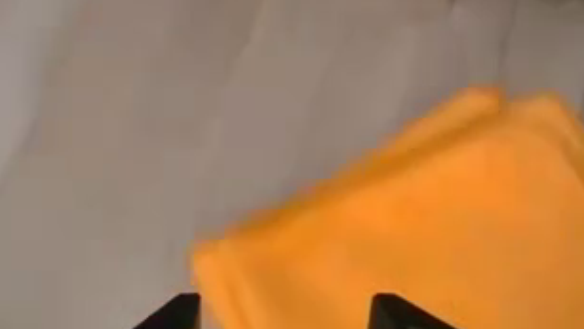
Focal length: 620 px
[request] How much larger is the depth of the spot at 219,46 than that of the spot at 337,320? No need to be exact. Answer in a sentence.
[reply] The spot at 219,46 is 0.08 meters farther back.
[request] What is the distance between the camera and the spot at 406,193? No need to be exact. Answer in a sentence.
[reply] The camera is 0.31 meters from the spot at 406,193.
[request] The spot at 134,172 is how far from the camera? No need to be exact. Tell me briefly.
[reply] About 0.32 meters.
